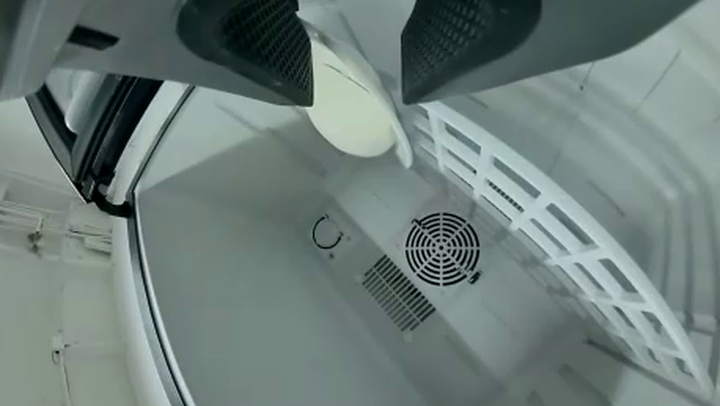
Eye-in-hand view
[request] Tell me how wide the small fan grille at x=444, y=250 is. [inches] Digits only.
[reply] 3.1
